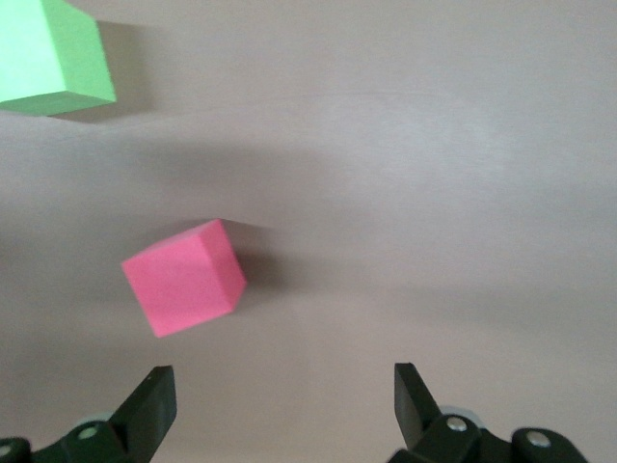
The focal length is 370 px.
How far is it from the fingertips to the green cube at column 54, row 72 (centimeters)? Leave out the unit.

23.1

How far must the end effector move forward until its tips are level with the pink block at column 187, row 280 (centimeters)? Leave out the unit.

9.8

In which lateral direction, left or right, does the pink block at column 187, row 280 sit relative to the gripper?

left

